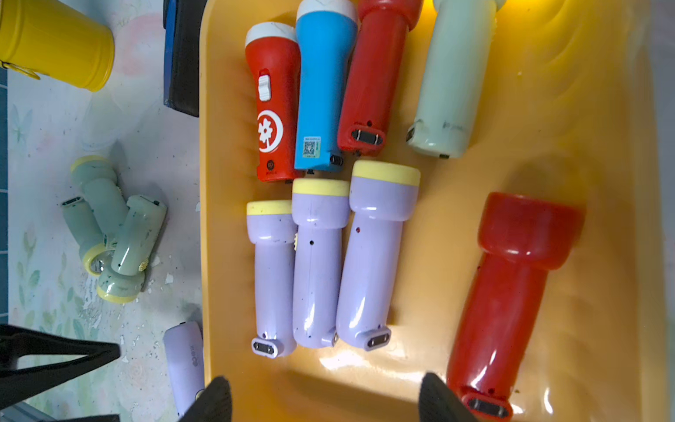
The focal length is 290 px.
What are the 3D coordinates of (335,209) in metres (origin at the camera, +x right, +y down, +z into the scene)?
(-0.002, -0.001, 0.214)

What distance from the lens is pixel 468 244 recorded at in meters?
0.212

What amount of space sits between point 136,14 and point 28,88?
359 millimetres

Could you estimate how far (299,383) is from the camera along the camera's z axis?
0.259 metres

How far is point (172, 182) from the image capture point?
0.354 meters

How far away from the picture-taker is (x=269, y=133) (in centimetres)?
24.9

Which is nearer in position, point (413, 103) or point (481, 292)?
point (481, 292)

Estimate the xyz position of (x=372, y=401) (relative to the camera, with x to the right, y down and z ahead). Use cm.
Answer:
(2.7, 14.2, 23.4)

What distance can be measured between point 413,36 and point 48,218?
2.116 feet

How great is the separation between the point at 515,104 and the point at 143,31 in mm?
455

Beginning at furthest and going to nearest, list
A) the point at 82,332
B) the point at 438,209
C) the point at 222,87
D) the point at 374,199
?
the point at 82,332, the point at 222,87, the point at 438,209, the point at 374,199

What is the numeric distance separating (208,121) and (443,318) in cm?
22.7

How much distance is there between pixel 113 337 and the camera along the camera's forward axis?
394mm

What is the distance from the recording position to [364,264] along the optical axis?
201 mm

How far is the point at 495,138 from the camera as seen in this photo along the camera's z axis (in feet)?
0.687

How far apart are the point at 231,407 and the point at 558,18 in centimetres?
25.8

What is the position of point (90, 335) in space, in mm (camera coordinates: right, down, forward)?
(-378, 177, 419)

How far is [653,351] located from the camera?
12.2 centimetres

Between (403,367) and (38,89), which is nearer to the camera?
(403,367)

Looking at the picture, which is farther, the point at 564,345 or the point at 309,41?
the point at 309,41

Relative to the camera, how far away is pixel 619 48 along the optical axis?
137mm

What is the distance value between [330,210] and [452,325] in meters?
0.114

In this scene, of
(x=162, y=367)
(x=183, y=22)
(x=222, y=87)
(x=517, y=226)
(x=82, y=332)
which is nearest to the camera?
(x=517, y=226)
